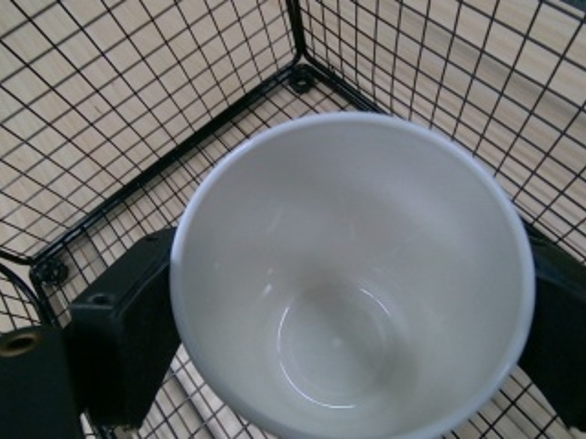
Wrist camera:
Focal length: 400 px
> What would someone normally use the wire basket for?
Holding or storing things.
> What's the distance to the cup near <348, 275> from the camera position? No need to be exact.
12 centimeters.
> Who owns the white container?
I can't tell from the photo.
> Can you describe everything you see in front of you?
A white, round cup or bowl, empty and seen from above, is between the dark gripper fingers. Beneath and around it is a black wire mesh basket. A pale, wood-like surface shows through the mesh.
